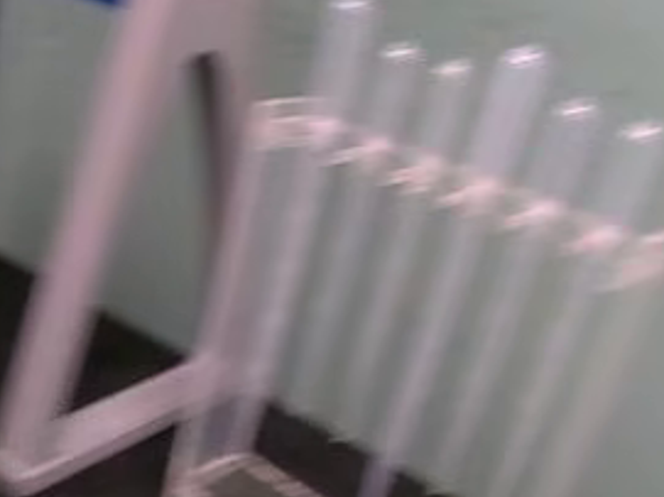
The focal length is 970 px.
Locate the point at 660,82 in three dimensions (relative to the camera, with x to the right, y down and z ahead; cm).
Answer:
(21.8, -11.0, 68.5)

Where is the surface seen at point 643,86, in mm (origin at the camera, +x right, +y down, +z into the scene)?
(209, -108, 692)

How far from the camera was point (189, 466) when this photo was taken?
43.4 cm

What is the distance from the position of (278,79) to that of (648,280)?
1.812ft

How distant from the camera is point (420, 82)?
2.518 ft

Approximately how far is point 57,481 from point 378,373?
0.412 meters

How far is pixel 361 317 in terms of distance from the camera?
0.824 meters

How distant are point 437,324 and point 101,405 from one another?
191 millimetres

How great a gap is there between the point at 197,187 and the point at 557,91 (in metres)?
0.338

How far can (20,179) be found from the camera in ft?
3.209

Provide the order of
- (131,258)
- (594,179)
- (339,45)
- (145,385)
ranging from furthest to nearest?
(131,258) > (594,179) > (145,385) > (339,45)

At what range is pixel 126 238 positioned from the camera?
37.34 inches

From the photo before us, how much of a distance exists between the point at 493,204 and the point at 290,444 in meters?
0.221

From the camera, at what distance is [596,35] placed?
70.1 centimetres

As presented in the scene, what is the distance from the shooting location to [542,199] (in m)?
0.339

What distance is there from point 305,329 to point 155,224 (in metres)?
0.187

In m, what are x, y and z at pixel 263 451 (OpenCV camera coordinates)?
(-0.036, 0.106, 0.496)

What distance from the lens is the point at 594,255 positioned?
327 mm

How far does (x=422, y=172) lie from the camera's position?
354 millimetres

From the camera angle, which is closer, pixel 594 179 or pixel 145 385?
pixel 145 385

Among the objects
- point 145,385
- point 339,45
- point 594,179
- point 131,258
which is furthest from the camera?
point 131,258

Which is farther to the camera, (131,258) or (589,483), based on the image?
(131,258)
